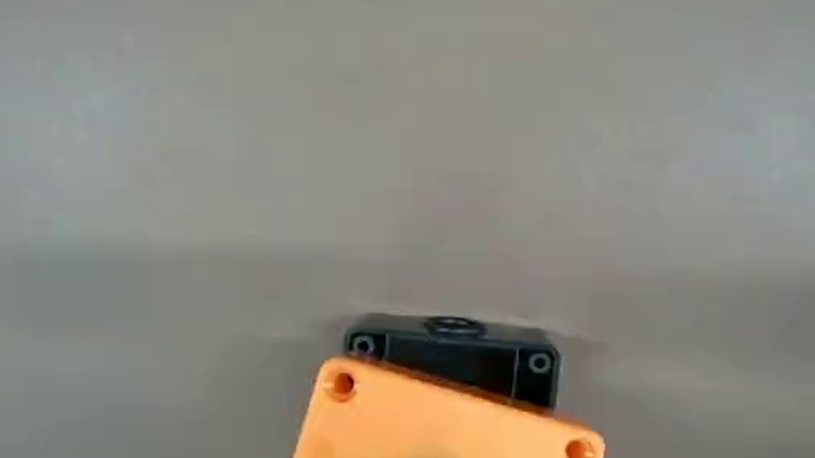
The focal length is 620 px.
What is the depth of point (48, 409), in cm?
23.4
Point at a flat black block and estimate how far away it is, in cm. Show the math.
Pixel: (452, 354)
Edge pixels: (359, 319), (558, 374)
Span in the image = √((558 - 359)² + (374 - 319)²) = 206 px
Actual span ≈ 6.7 cm
Depth = focal length × actual span / span in the image = 620 × 6.7 / 206 = 20.2 cm
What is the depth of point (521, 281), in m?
0.227
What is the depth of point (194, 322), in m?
0.230
